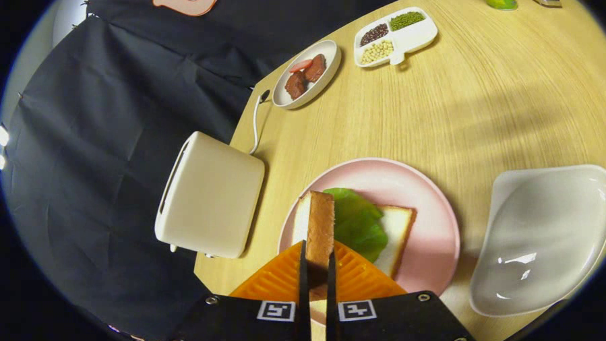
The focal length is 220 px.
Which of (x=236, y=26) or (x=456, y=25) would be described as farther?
(x=236, y=26)

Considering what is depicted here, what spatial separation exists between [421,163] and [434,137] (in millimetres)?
34

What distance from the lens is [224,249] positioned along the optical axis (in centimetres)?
34.1

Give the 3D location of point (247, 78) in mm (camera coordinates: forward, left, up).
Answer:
(995, 285, 520)

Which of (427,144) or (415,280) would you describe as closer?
(415,280)

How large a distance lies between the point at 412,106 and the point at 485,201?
153 mm

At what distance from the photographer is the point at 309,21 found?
582mm

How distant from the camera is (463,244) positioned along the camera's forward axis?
13.4cm

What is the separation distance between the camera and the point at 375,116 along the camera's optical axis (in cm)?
27.0

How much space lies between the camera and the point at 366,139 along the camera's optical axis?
0.268 meters

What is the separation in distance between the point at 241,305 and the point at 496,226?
0.169 meters

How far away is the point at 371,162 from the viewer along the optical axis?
208 millimetres

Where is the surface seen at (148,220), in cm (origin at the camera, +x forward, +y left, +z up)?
(78.4, 68.5, -26.8)

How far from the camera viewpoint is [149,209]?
0.799 metres

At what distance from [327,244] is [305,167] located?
8.56 inches

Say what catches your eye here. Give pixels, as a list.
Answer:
- white cord [255,131]

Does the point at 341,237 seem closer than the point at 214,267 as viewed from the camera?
Yes

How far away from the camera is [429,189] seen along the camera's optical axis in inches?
6.19
